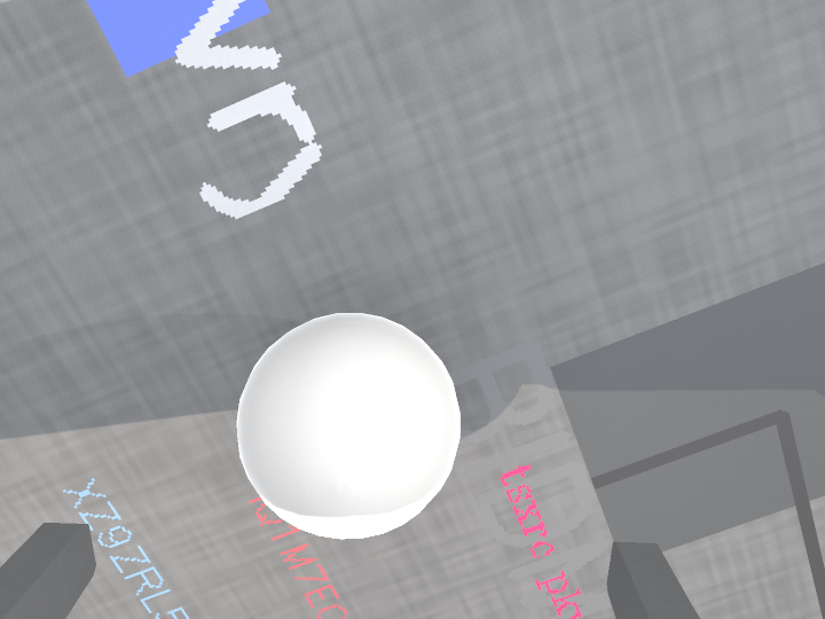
<question>How far does the spot at (641,171) sit to either side of the jaws (cm)?</question>
<answer>Around 5.5 cm to the right.</answer>
<question>How far must I push the gripper forward so the fingertips line up with the ball seen at (348,425) (cm)?</question>
<answer>I'd say 1.5 cm.</answer>
<question>What lateral correction lines the TCP up with the spot at (528,45) (cm)?</question>
<answer>My estimate is 3.0 cm to the right.</answer>
<question>Along the gripper's forward direction, how far do the fingertips have left to the spot at (641,171) (cm)?</question>
<answer>About 6.0 cm along the axis.</answer>
<question>What is the lateral distance, with direction, from the gripper tips to the spot at (132,157) (cm)?</question>
<answer>Around 4.8 cm to the left.</answer>
<question>pointing line of jaws within 3 cm of the ball seen at (348,425)
(Y/N)</question>
<answer>Y</answer>
